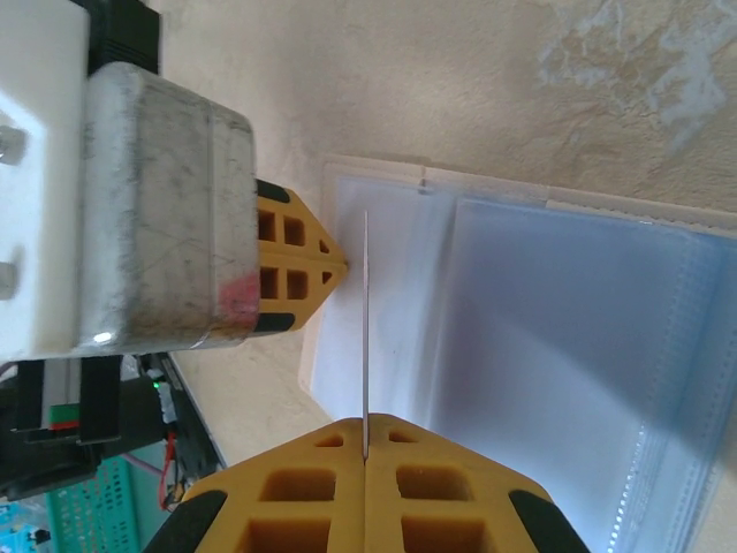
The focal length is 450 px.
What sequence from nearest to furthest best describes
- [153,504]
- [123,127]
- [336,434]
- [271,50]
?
[123,127]
[336,434]
[271,50]
[153,504]

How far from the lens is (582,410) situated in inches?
4.40

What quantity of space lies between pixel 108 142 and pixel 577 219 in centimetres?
9.8

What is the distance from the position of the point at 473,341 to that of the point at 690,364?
0.06 meters

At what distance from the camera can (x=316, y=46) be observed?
183 mm

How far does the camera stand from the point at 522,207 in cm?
12.0

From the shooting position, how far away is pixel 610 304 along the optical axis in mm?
103

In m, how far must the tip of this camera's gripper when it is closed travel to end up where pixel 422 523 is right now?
0.04

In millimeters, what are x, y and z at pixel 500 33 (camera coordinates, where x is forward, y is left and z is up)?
(119, -35, 63)

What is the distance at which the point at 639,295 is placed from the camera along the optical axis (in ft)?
0.32

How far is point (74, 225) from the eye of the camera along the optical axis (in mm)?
61

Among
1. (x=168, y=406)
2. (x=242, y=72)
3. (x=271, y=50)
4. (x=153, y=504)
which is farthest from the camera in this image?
(x=153, y=504)

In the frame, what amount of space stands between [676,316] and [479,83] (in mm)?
77

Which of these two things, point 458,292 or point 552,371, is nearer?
point 552,371

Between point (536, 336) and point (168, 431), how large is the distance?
15.02 inches

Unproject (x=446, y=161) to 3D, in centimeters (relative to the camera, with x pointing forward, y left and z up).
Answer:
(13.8, -2.5, 3.4)

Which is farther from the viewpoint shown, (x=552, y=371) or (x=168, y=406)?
(x=168, y=406)

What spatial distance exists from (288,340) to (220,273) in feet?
0.55

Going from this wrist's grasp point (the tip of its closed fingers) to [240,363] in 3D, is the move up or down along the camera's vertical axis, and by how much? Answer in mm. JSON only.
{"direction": "down", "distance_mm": 24}

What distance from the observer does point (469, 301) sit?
13.7 cm

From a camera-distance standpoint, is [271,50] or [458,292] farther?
[271,50]

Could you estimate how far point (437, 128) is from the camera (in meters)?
0.14

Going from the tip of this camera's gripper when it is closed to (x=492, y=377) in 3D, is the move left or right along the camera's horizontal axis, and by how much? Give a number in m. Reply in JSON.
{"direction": "right", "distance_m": 0.037}

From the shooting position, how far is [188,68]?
29.8 centimetres

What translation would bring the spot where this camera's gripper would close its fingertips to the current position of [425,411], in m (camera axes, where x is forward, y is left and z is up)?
(0.064, -0.020, -0.014)

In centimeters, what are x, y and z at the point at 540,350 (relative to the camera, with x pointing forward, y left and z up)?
(11.9, -4.6, -2.0)

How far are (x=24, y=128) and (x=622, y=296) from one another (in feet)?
0.37
